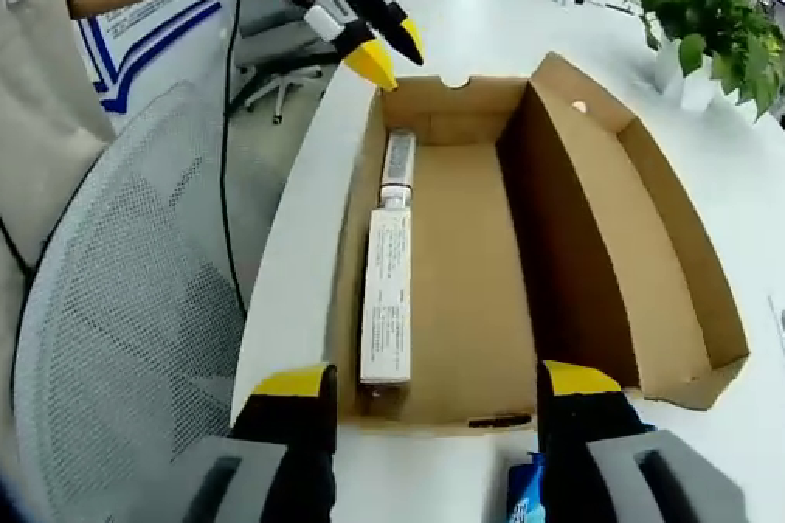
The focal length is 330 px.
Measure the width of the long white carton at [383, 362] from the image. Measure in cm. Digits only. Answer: 2.7
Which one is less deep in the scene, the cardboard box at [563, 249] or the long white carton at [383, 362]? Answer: long white carton
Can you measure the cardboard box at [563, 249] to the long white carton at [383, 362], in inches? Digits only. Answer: 5.8
